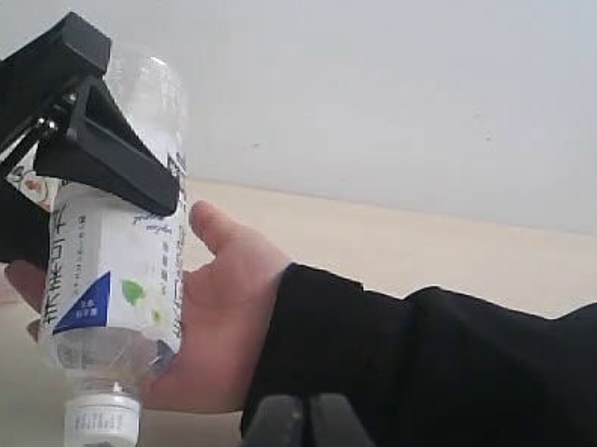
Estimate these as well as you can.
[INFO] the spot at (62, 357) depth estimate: 27.7 centimeters.
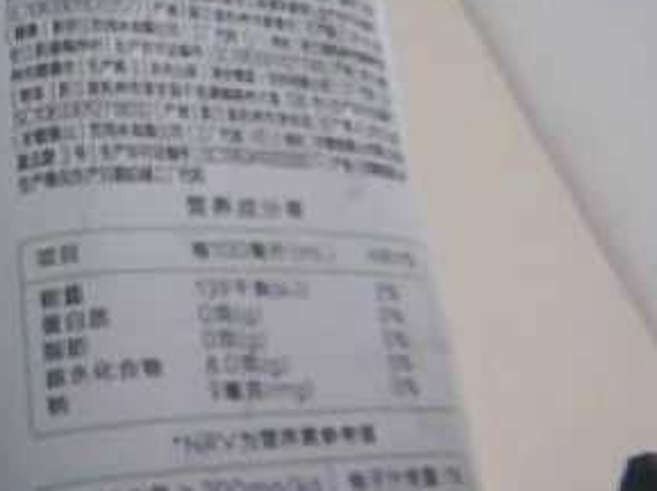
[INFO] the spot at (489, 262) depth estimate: 22.8 centimeters.
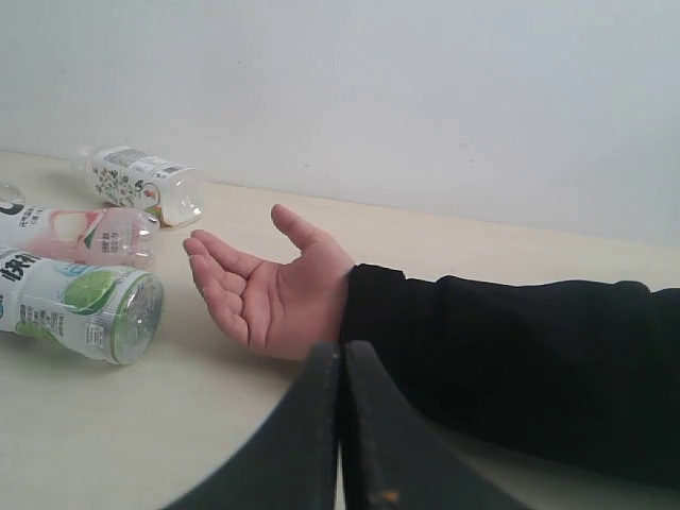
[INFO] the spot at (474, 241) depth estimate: 64.0 centimeters.
